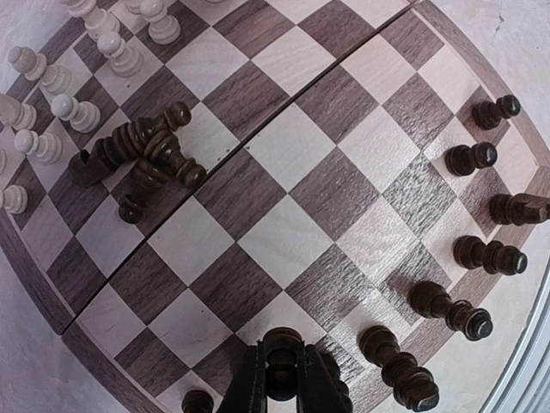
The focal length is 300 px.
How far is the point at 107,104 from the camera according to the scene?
0.13m

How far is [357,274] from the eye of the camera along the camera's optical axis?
13.2cm

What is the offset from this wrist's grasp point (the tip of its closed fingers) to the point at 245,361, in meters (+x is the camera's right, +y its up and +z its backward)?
(-0.010, 0.006, 0.014)

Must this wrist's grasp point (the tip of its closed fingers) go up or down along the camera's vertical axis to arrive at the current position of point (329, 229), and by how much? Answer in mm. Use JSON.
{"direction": "up", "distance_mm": 41}

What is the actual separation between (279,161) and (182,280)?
68mm

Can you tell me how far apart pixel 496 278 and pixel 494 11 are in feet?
0.67

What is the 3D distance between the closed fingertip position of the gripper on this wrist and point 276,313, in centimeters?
3.7

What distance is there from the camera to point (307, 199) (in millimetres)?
131

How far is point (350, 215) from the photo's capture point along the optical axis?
0.13 m

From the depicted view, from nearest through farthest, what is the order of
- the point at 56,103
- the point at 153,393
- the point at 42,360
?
the point at 56,103, the point at 153,393, the point at 42,360

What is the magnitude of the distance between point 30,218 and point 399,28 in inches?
8.88

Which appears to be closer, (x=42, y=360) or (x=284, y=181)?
(x=284, y=181)

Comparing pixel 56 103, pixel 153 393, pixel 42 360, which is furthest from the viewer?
pixel 42 360

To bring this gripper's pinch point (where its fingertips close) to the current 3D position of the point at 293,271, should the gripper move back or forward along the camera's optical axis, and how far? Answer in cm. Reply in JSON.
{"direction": "forward", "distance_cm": 3.7}

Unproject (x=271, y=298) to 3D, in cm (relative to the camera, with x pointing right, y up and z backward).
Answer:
(-0.2, -4.1, -13.1)

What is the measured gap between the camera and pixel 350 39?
13.3 centimetres

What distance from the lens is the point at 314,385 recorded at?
6.8 centimetres

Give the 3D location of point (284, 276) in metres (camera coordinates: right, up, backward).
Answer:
(0.004, -0.030, -0.131)

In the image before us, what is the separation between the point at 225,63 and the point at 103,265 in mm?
113

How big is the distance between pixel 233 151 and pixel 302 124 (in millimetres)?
33

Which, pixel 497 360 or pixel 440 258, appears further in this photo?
pixel 497 360

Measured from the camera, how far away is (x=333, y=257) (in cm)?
13.2

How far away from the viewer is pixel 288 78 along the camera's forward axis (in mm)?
132

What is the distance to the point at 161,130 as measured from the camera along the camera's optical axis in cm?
11.8

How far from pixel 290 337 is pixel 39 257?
0.453 feet

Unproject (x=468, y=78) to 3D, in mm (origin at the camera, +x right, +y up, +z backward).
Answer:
(107, 71, -134)

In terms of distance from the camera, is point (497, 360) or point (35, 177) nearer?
point (35, 177)
